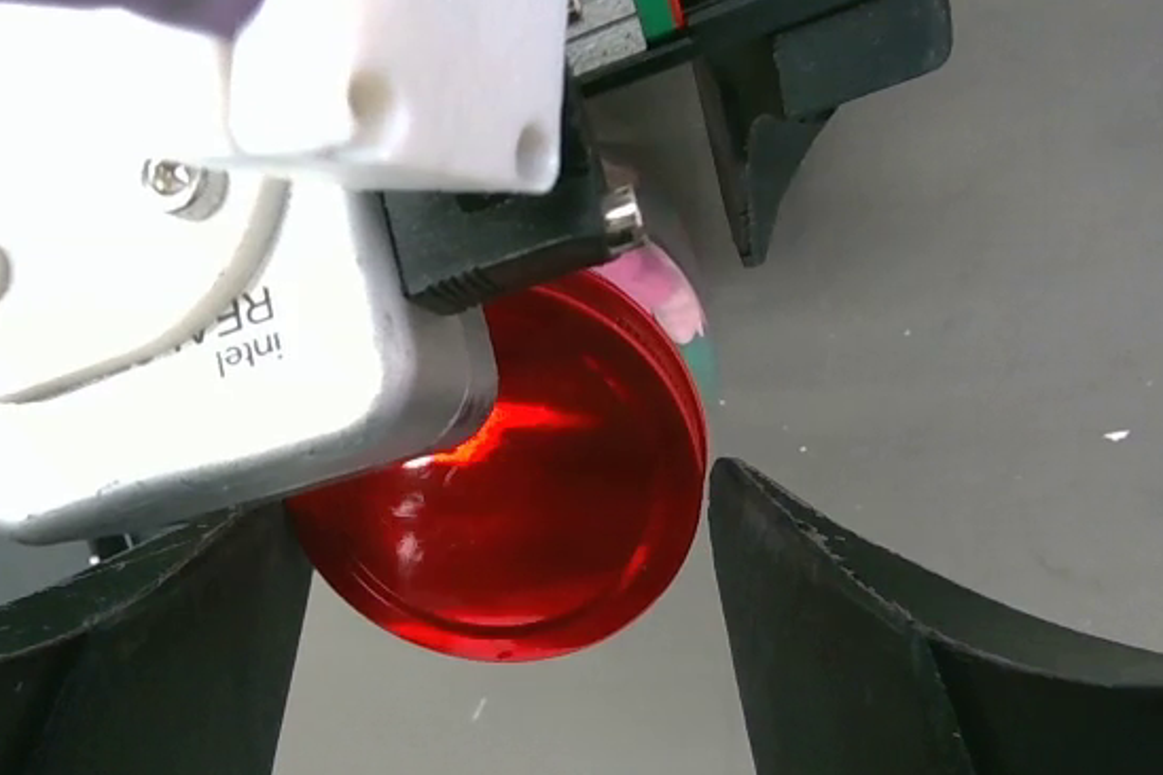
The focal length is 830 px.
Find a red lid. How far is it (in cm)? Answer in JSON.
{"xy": [520, 545], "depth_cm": 12.9}
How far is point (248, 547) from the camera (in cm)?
11.1
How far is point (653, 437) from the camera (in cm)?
12.2
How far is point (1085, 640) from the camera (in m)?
0.07
